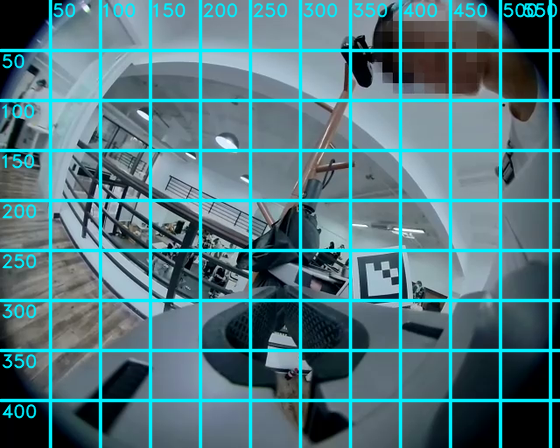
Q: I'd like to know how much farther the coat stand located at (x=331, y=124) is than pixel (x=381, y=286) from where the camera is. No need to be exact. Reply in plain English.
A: 7 inches behind.
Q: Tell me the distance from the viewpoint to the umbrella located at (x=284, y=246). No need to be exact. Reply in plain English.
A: Roughly 8 inches from the viewpoint.
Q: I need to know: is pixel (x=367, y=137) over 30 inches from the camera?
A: Yep
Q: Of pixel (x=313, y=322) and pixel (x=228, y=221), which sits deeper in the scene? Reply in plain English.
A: Pixel (x=228, y=221), by depth.
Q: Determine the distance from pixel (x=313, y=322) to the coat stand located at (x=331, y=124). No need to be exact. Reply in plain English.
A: Looks like 17 inches.
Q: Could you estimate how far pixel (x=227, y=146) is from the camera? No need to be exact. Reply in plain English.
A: The camera is 103 inches from pixel (x=227, y=146).
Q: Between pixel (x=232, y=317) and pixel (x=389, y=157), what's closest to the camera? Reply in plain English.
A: Pixel (x=232, y=317), I think.
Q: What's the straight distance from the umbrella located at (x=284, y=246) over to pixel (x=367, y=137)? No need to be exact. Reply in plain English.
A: Approximately 55 inches.
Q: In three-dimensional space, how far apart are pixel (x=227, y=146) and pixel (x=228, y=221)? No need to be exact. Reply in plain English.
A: Looks like 177 inches.
